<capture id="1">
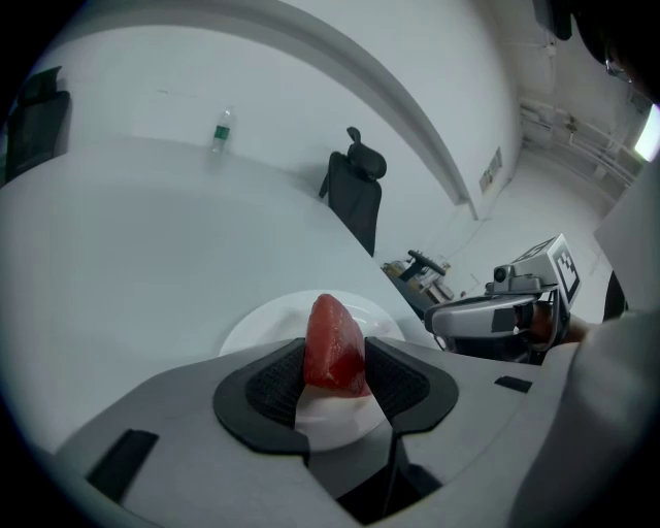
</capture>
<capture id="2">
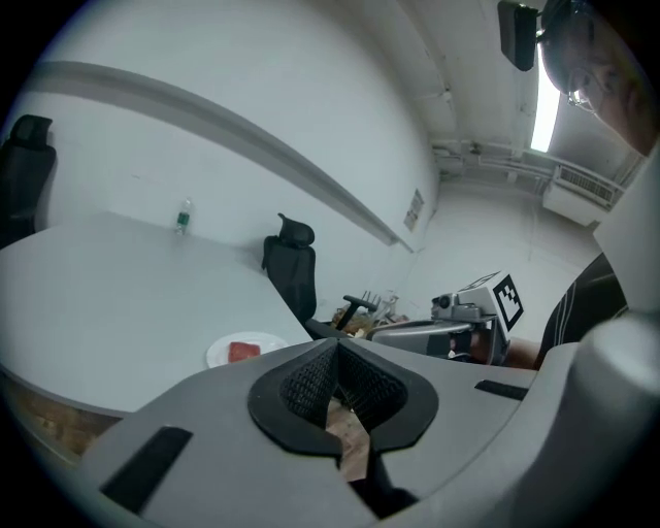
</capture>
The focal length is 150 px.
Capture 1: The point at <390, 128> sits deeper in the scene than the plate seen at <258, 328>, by 67.7 cm.
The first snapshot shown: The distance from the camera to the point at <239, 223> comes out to 21.1 cm.
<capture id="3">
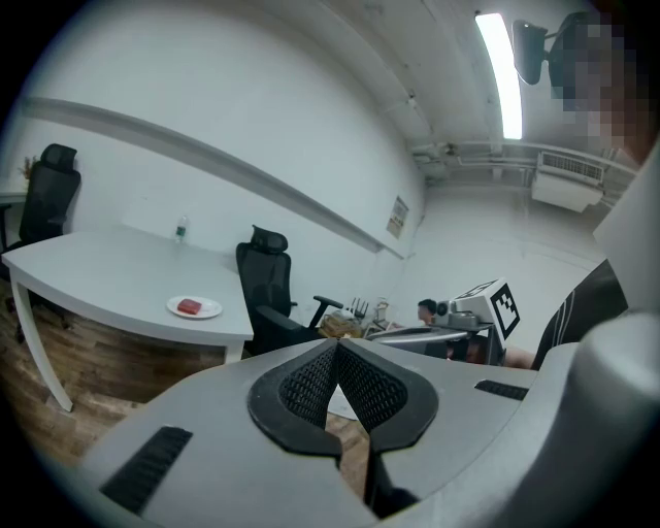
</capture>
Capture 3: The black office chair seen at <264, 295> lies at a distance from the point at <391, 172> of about 210.8 cm.
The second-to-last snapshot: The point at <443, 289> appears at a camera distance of 212.9 cm.
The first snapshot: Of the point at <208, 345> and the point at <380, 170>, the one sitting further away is the point at <380, 170>.
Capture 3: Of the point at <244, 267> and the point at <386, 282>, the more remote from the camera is the point at <386, 282>.
